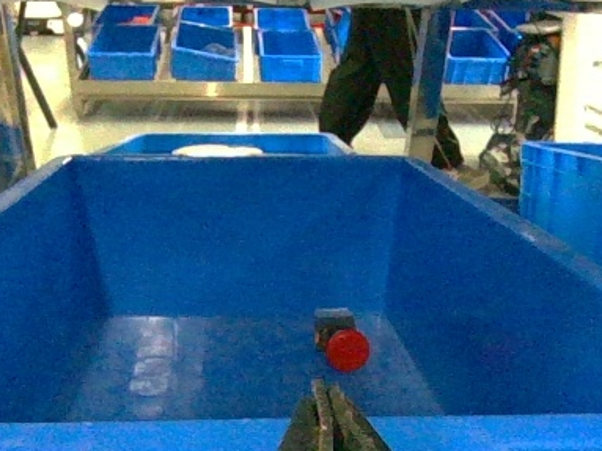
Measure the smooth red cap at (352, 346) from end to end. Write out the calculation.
Physical size ≈ 3.8 cm
Opposite edges: (333, 366), (364, 335)
Size in pixels = √((364 − 333)² + (366 − 335)²) = 44 px
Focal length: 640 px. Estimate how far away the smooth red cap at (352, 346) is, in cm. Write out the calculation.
Distance = focal length × physical size / size in pixels = 640 × 3.8 / 44 = 55.3 cm
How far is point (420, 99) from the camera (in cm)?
93.7
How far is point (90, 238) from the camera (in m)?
0.637
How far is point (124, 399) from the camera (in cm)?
52.3
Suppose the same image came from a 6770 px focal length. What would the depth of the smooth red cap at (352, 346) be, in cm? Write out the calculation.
Distance = focal length × physical size / size in pixels = 6770 × 3.8 / 44 = 584.7 cm
